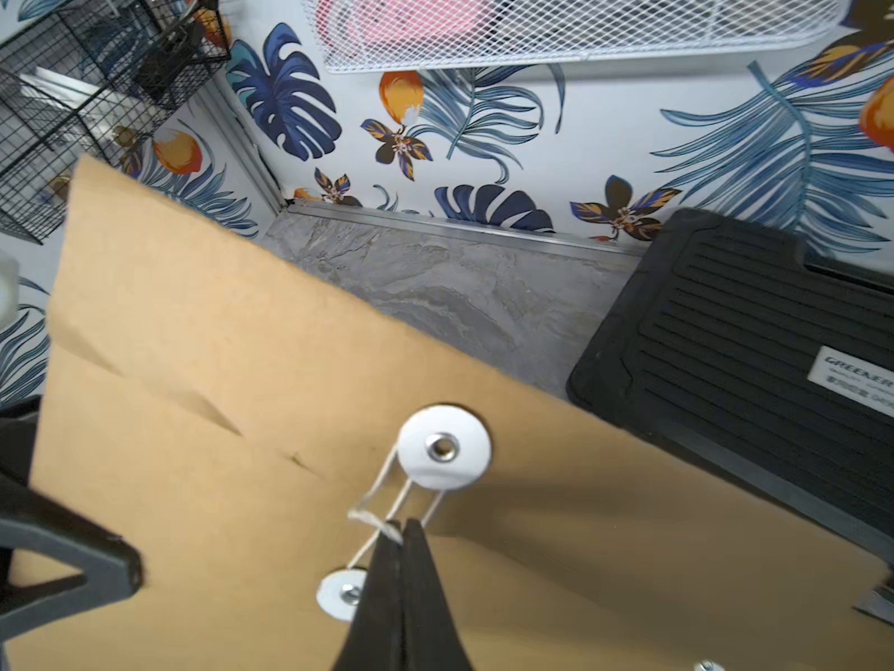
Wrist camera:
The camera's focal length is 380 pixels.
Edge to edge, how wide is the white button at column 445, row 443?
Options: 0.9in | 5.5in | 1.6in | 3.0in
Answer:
0.9in
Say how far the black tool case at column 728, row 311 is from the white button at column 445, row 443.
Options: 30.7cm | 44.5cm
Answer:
44.5cm
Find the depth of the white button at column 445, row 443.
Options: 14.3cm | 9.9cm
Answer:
9.9cm
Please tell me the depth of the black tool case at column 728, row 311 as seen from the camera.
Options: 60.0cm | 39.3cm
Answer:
39.3cm
